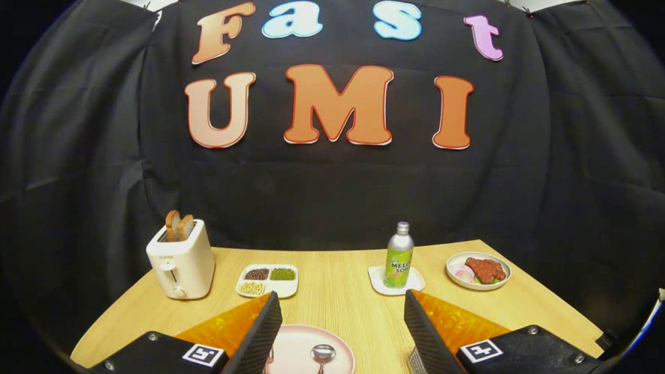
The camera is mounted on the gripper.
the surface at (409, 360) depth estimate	29.1 cm
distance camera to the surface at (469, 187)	78.3 cm
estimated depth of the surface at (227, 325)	9.3 cm
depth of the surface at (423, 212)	81.4 cm
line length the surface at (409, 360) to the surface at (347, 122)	73.1 cm
